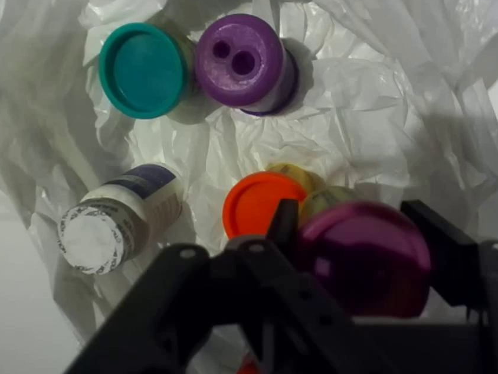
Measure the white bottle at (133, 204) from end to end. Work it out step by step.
Real size: about 8.5 cm
Opposite edges: (67, 260), (173, 172)
Apparent size = sqrt((173 - 67)^2 + (260 - 172)^2) = 138 px
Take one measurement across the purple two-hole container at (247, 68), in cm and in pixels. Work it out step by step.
Real size: about 4.4 cm
Opposite edges: (227, 105), (268, 24)
Apparent size = sqrt((268 - 227)^2 + (105 - 24)^2) = 91 px
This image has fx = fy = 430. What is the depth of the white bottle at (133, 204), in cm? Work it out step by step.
Distance = focal length * real size / apparent size = 430 * 8.5 / 138 = 26.5 cm
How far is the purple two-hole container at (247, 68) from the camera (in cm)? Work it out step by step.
Distance = focal length * real size / apparent size = 430 * 4.4 / 91 = 20.8 cm
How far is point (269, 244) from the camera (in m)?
0.125
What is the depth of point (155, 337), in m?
0.089
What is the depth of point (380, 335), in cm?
9.1
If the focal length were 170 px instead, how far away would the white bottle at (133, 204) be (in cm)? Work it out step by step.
Distance = focal length * real size / apparent size = 170 * 8.5 / 138 = 10.5 cm
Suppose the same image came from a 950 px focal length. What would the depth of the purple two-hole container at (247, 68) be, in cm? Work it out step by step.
Distance = focal length * real size / apparent size = 950 * 4.4 / 91 = 45.9 cm
